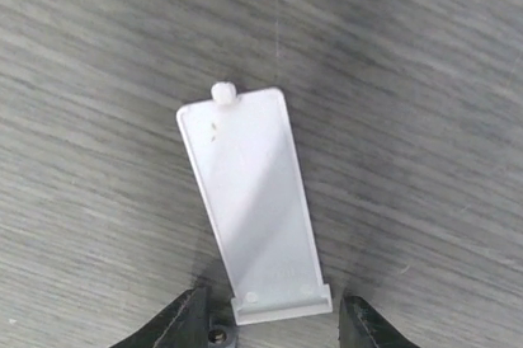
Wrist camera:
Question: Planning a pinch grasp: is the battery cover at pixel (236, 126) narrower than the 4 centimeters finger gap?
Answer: yes

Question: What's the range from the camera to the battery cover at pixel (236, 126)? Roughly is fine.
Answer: Depth: 0.12 meters.

